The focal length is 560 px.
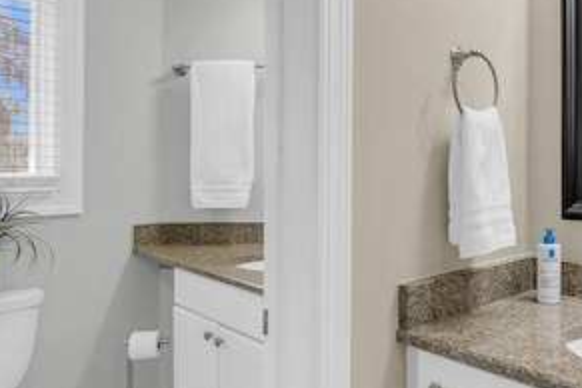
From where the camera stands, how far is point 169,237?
278 centimetres

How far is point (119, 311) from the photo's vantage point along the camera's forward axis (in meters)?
2.70

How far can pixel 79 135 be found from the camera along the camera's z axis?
256 cm

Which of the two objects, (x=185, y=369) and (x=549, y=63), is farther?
(x=185, y=369)

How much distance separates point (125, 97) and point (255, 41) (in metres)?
0.63

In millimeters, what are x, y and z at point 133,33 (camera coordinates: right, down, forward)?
(-686, -737, 2672)

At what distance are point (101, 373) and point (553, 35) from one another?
2.30 meters

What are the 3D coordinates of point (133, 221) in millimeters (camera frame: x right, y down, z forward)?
(-678, 110, 2717)

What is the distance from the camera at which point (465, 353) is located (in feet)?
3.74

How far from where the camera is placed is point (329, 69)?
1.15 meters

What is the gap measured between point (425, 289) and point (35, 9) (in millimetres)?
2087

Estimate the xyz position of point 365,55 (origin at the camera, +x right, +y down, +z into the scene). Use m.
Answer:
(0.17, -0.31, 1.21)

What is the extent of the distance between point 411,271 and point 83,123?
1.76 m

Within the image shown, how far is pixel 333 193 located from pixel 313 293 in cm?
21

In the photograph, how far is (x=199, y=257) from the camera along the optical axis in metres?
2.40

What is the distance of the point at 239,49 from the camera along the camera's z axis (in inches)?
107

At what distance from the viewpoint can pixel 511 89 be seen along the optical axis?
155 cm

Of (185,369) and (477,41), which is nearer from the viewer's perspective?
(477,41)

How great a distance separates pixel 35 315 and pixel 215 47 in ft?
4.41

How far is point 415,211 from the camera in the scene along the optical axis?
1.33 m

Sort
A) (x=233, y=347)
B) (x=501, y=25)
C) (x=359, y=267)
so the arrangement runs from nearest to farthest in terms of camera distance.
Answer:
(x=359, y=267), (x=501, y=25), (x=233, y=347)

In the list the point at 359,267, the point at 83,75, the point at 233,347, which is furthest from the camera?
the point at 83,75

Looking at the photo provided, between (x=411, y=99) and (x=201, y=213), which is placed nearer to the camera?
(x=411, y=99)
